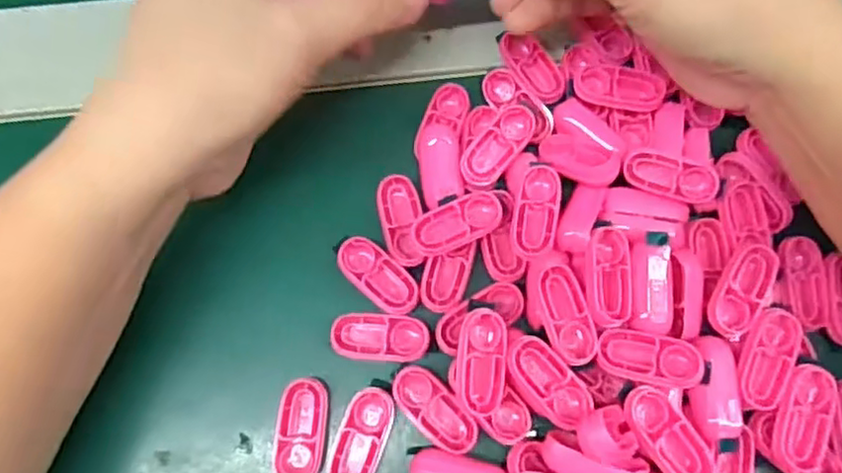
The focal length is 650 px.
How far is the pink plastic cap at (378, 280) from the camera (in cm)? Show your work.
Edge pixels: (340, 243), (414, 308)
True span ≈ 3.6 cm
Span in pixels = sqrt((414 - 340)^2 + (308 - 243)^2) = 98 px
Distance = focal length * true span / span in pixels = 650 * 3.6 / 98 = 23.9 cm
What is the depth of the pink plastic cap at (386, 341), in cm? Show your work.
Edge pixels: (330, 333), (430, 341)
True span ≈ 3.6 cm
Span in pixels = sqrt((430 - 330)^2 + (341 - 333)^2) = 100 px
Distance = focal length * true span / span in pixels = 650 * 3.6 / 100 = 23.4 cm
